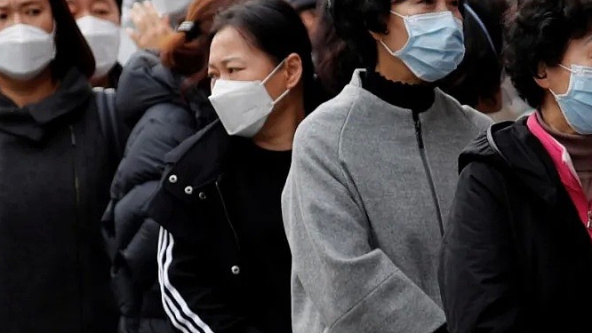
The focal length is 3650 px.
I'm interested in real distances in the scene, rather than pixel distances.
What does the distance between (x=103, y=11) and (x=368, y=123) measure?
5258 millimetres

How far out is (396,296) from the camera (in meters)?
8.32

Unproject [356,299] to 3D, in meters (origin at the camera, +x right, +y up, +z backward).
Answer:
(0.14, -0.31, -8.35)

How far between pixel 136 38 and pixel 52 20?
78.3 inches

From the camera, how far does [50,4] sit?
11428mm

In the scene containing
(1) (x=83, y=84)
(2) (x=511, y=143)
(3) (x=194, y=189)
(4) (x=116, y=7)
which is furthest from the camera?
(4) (x=116, y=7)

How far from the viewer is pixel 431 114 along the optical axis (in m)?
8.92

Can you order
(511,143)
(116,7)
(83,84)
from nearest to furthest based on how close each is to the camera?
(511,143)
(83,84)
(116,7)

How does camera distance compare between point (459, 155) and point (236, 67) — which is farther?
point (236, 67)

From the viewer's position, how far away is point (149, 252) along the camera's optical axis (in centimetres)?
1052

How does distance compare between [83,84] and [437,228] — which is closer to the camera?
[437,228]

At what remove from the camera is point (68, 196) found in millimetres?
11014

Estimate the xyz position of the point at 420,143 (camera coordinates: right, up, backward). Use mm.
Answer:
(301, 56, -8785)

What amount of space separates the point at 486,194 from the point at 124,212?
299cm

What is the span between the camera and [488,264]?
765 cm

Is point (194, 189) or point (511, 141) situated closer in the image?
point (511, 141)

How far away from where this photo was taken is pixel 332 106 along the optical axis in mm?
8804

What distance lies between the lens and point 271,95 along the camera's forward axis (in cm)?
974

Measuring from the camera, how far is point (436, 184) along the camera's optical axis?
342 inches

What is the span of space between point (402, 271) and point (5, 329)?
268cm

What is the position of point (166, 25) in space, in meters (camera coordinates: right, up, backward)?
(-0.46, 0.50, -13.00)

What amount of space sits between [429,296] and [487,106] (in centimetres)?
238

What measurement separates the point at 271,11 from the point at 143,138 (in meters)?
1.04
